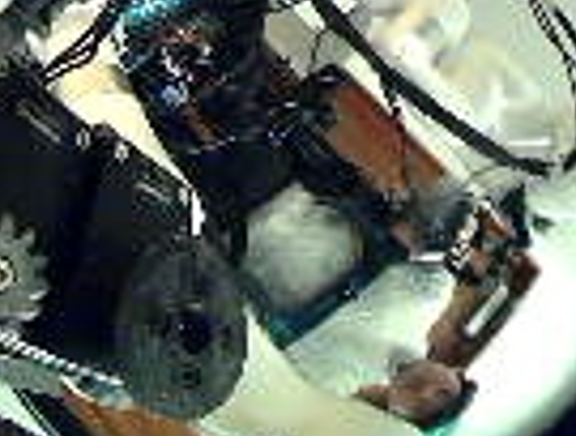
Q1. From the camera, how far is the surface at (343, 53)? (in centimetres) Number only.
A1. 153.8

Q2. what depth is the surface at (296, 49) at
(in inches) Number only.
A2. 53.6

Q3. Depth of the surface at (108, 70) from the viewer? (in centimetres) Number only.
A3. 29.0

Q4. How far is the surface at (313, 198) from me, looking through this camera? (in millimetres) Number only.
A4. 865

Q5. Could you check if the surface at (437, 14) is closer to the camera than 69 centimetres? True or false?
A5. true

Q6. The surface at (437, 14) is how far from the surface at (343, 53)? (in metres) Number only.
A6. 1.274

